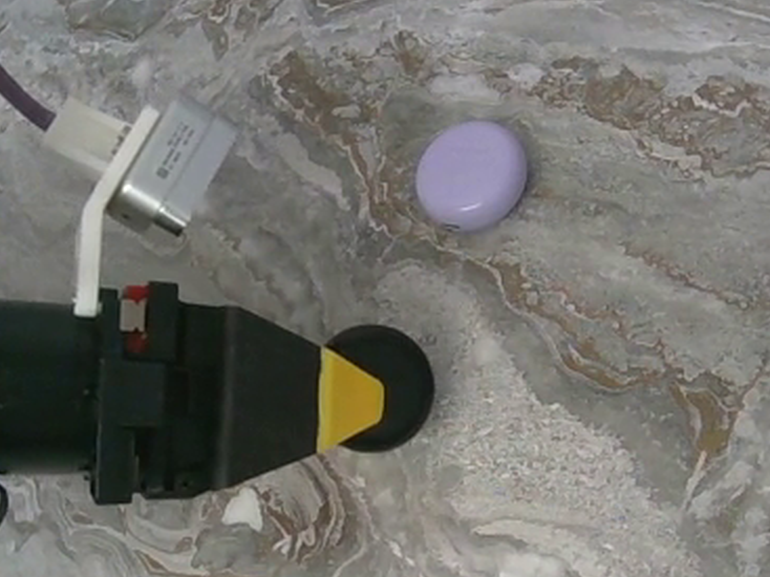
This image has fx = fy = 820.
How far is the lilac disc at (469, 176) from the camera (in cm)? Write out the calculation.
True size ≈ 4.8 cm
Endpoints: (416, 176), (525, 176)
Size in the image = 525 - 416 = 109 px
Depth = focal length * true size / size in the image = 820 * 4.8 / 109 = 36.1 cm
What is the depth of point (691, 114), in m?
0.34
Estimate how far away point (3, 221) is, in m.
0.49
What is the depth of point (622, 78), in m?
0.35
